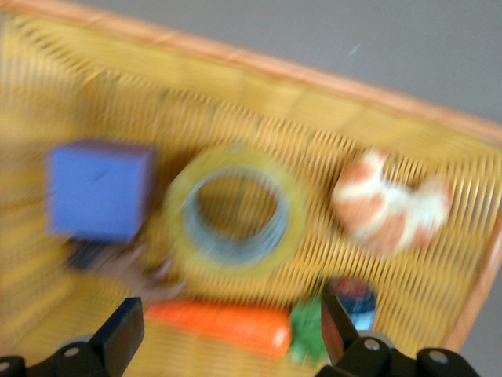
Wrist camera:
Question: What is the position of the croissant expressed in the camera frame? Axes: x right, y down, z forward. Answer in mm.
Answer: [110, 23, 243]

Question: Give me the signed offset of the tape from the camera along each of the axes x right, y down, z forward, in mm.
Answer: [-41, 48, 247]

